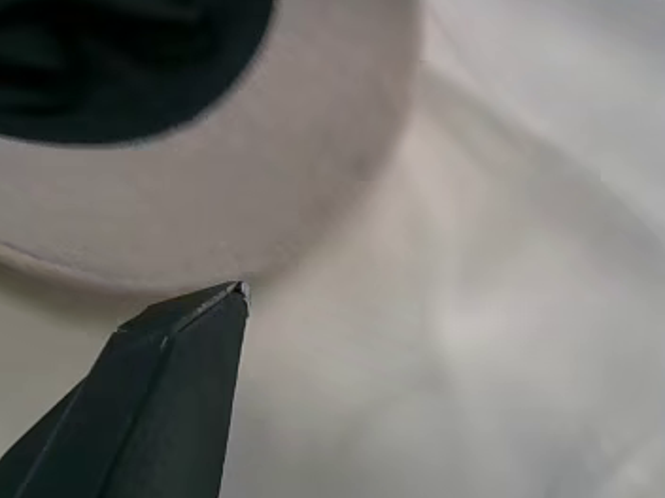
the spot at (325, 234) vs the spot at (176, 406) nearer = spot at (176, 406)
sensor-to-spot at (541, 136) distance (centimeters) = 22.3
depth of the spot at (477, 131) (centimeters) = 22.2
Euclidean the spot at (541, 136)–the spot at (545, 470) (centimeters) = 10.5
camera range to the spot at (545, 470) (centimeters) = 16.2
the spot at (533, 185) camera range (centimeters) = 21.2
